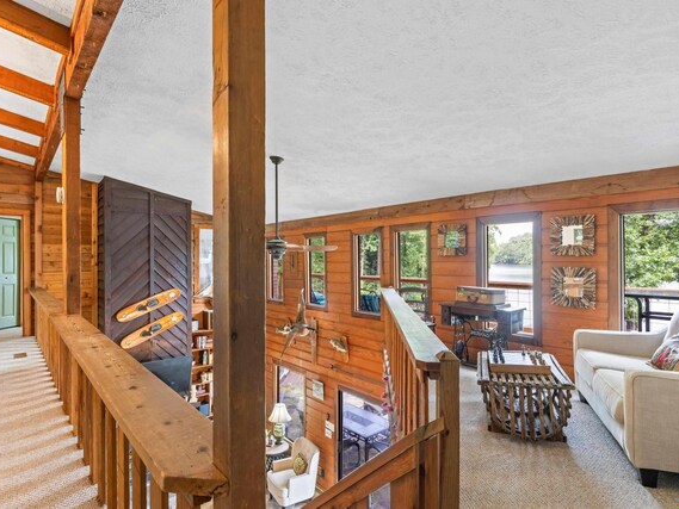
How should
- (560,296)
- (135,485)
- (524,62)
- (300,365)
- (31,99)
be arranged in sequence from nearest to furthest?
(135,485)
(524,62)
(31,99)
(560,296)
(300,365)

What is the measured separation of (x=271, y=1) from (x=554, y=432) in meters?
3.08

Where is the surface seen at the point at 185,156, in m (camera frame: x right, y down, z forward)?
(-1.84, -1.17, 4.58)

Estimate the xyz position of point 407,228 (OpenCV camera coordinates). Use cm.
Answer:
(102, -39, 583)

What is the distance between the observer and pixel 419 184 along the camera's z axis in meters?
4.82

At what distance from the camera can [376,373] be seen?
6222 millimetres

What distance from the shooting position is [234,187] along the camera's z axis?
90cm

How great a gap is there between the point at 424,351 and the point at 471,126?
2.19 meters

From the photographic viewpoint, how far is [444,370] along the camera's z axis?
1374 millimetres

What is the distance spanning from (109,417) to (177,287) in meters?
5.45

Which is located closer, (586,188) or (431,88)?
(431,88)

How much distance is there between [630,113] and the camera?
2.69m

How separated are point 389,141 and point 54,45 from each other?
8.46 ft

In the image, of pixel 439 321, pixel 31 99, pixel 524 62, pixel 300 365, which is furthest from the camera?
pixel 300 365

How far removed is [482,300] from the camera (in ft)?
14.0

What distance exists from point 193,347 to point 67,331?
6742mm

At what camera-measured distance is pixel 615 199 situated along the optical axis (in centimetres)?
387

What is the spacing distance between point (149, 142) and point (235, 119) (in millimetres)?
3951

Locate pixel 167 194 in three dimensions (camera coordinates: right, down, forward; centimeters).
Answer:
(-287, -100, 641)

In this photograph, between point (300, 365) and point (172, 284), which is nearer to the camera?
point (172, 284)

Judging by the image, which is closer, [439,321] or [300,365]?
[439,321]

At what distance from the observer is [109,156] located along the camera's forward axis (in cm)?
492

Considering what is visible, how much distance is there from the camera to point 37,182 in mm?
5885
